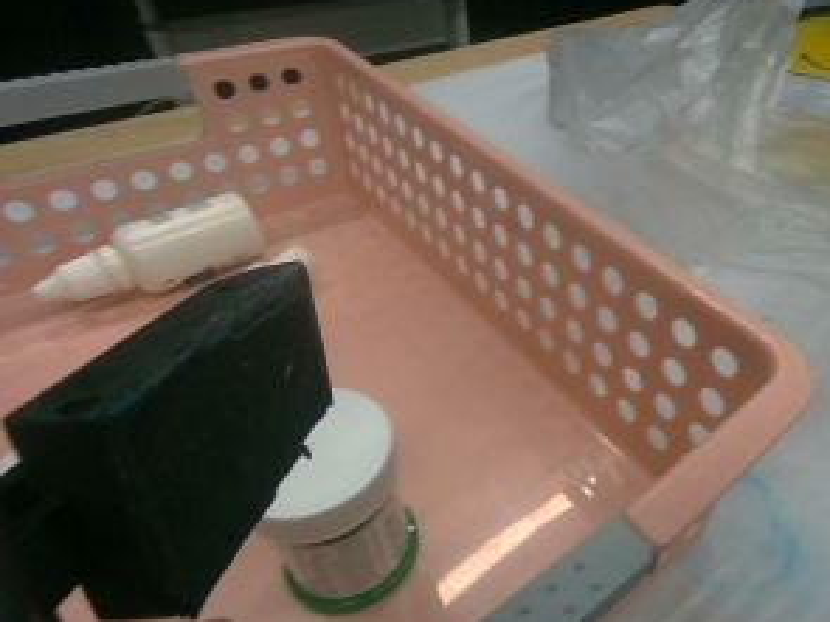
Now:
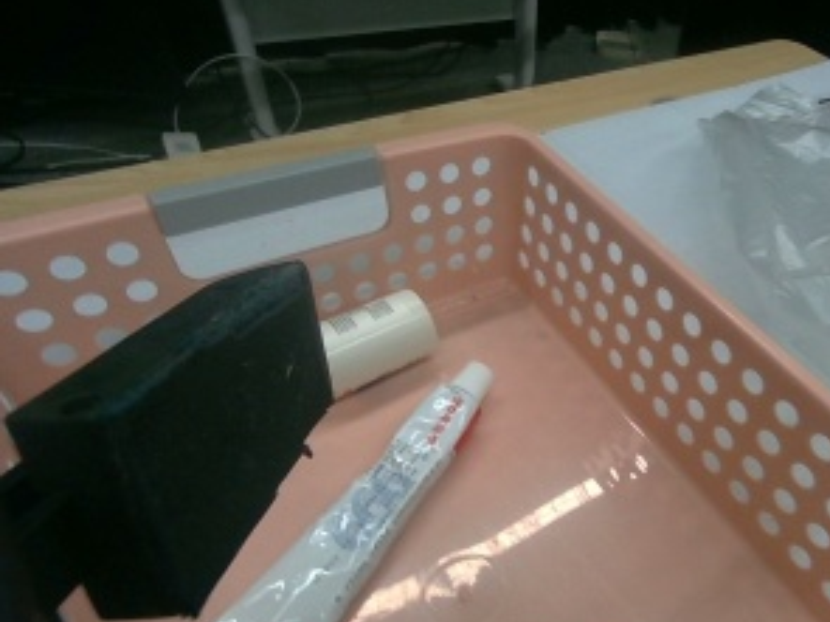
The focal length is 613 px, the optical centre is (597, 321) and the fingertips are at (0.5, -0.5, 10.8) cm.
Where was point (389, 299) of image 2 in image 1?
[210, 200]
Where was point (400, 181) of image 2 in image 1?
[208, 89]
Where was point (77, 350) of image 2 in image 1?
out of view
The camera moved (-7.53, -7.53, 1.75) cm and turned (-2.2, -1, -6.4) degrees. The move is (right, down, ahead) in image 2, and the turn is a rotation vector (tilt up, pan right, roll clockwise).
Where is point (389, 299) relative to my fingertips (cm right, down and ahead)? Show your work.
In image 1: (210, 200)
Lens distortion: small
With the camera's turn undone = (210, 200) rotated by (2.2, 1, 6.4) degrees = (238, 135)
Disparity in y = 135 - 299 = -164 px
Pixels from centre = 135 - 321 = -186 px
Depth = (focal length * move down - pixels from centre * move ahead) / disparity = (613 * (-7.53) - (-186) * 1.75) / (-164) = (-4615.89 - (-325.5)) / (-164) = -4290.39 / (-164) = 26.2 cm
Right of the camera = (x - centre x) * depth / focal length = (389 - 597) * 26.2 / 613 = -8.9 cm
Down from the camera = (y - centre y) * depth / focal length = (299 - 321) * 26.2 / 613 = -0.9 cm
From the fingertips = (right, down, depth) - fingertips = (-8.9, -0.9, 26.2) - (0.5, -0.5, 10.8) = (-9.4, -0.4, 15.4) cm
If I closed now, would that point be between the fingertips? no
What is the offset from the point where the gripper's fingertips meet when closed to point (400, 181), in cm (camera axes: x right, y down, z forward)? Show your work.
In image 1: (208, 89)
Lens distortion: small
With the camera's turn undone = (208, 89) rotated by (2.2, 1, 6.4) degrees = (246, 22)
Disparity in y = 22 - 181 = -159 px
Pixels from centre = 22 - 321 = -299 px
Depth = (focal length * move down - pixels from centre * move ahead) / disparity = (613 * (-7.53) - (-299) * 1.75) / (-159) = (-4615.89 - (-523.25)) / (-159) = -4092.64 / (-159) = 25.7 cm
Right of the camera = (x - centre x) * depth / focal length = (400 - 597) * 25.7 / 613 = -8.3 cm
Down from the camera = (y - centre y) * depth / focal length = (181 - 321) * 25.7 / 613 = -5.9 cm
From the fingertips = (right, down, depth) - fingertips = (-8.3, -5.9, 25.7) - (0.5, -0.5, 10.8) = (-8.8, -5.4, 14.9) cm
If I closed now, would that point be between the fingertips? no
